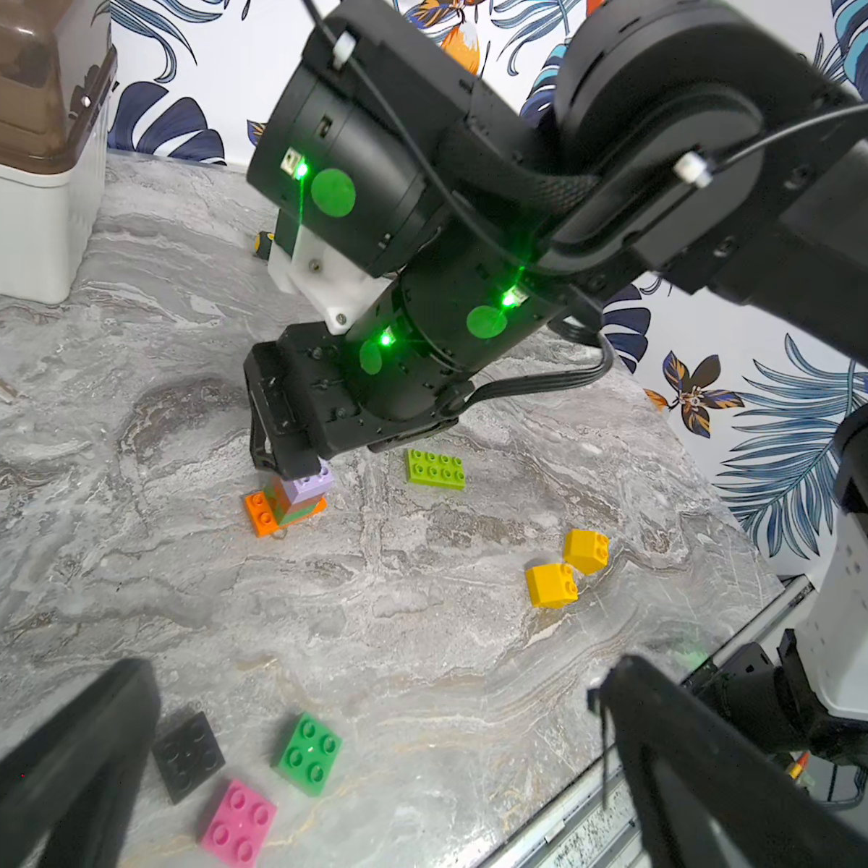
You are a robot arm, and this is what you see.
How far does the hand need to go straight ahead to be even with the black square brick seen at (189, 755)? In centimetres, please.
10.6 cm
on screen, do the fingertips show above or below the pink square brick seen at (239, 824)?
above
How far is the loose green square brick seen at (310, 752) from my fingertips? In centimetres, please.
26.9 cm
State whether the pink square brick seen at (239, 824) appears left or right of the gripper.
left
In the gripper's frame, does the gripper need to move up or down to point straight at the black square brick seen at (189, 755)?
down
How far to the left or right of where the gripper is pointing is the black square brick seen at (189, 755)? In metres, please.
left: 0.114 m
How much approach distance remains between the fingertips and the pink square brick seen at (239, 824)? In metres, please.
0.086 m
